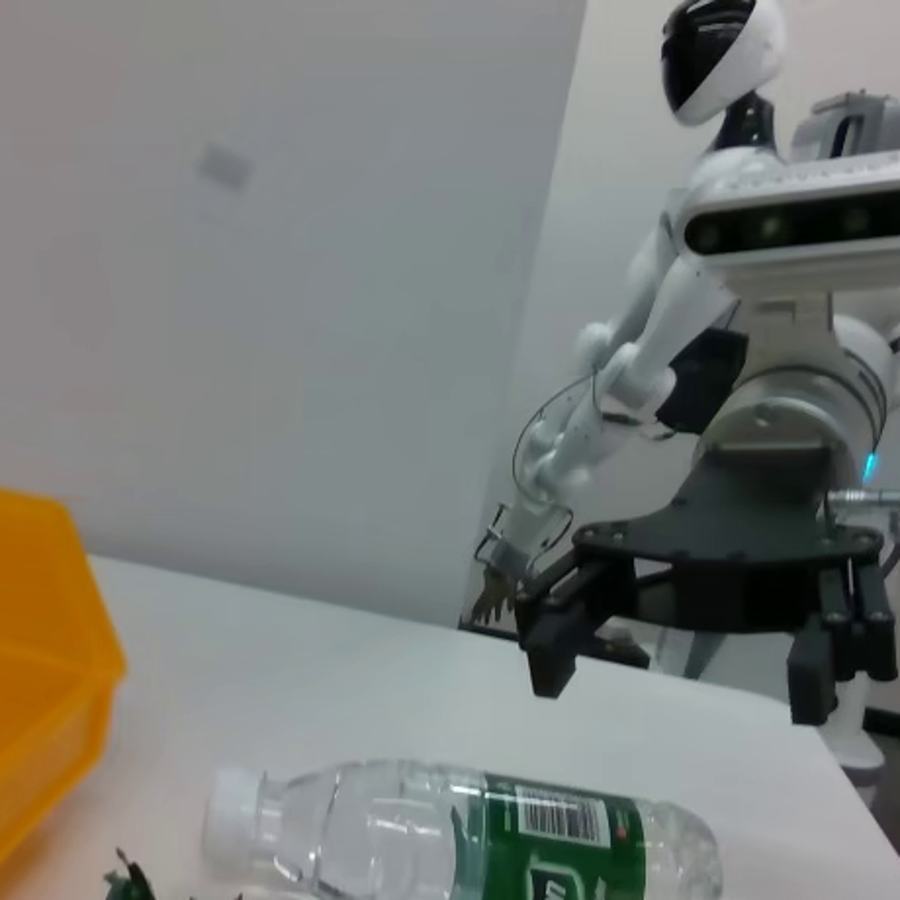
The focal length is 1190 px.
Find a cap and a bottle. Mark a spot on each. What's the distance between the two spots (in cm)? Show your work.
Cap: at (231, 822), depth ≈ 43.6 cm
Bottle: at (402, 850), depth ≈ 42.1 cm
Gap in the image plane ≈ 6.1 cm
Depth gap = 43.6 - 42.1 = 1.5 cm
Distance = √(gap in the image plane² + depth gap²) = √(6.1² + 1.5²) = 6.3 cm
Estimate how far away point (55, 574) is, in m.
0.462
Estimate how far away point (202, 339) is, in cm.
78.6
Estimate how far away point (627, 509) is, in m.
2.458
